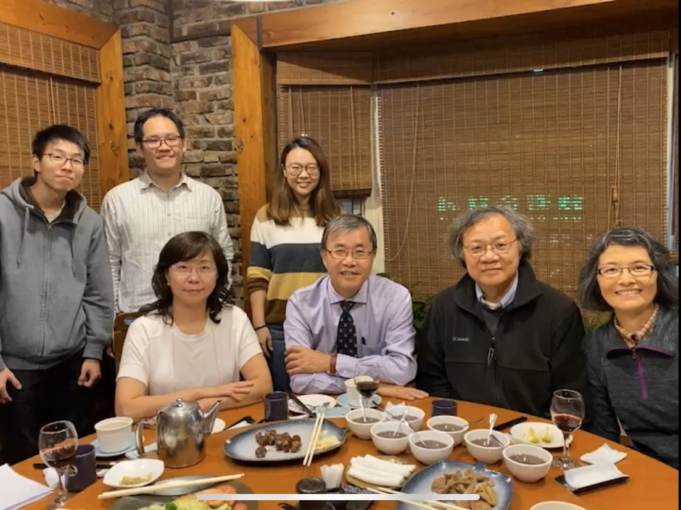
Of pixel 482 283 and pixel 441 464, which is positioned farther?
pixel 482 283

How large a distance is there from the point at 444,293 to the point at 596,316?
1.44 metres

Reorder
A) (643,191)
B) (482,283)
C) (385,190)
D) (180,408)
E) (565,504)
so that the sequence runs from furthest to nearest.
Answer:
1. (385,190)
2. (643,191)
3. (482,283)
4. (180,408)
5. (565,504)

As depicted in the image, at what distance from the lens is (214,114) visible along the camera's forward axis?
12.3 feet

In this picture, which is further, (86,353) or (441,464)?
(86,353)

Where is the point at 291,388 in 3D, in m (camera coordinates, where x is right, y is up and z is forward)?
(-0.19, -0.51, 2.20)

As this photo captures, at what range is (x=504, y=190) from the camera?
3.51m

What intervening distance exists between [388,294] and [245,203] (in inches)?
62.8

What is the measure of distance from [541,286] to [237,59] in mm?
2371

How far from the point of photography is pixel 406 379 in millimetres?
2139

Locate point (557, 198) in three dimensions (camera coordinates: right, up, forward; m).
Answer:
(1.27, 0.33, 3.40)

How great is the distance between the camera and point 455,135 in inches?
141

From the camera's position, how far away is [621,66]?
10.5 ft

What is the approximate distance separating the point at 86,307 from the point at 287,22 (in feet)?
6.51

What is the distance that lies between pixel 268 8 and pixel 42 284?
2.11 metres

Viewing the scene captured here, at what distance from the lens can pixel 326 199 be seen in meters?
2.86

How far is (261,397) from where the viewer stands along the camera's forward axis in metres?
2.03

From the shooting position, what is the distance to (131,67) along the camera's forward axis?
3.66 m

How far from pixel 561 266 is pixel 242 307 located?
201cm

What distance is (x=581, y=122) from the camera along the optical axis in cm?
331

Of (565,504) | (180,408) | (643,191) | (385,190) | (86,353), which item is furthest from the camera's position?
(385,190)

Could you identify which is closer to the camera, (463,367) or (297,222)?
(463,367)

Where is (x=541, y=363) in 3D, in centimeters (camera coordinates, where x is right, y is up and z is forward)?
(71, -39, 207)
